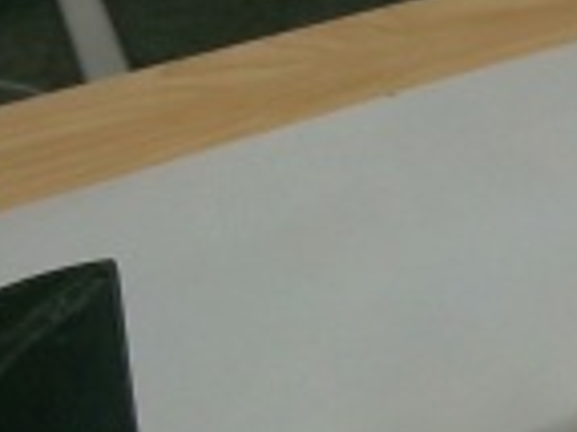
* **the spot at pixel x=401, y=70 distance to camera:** 44.2 centimeters
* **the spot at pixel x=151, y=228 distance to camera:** 34.8 centimeters
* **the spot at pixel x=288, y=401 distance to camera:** 28.4 centimeters
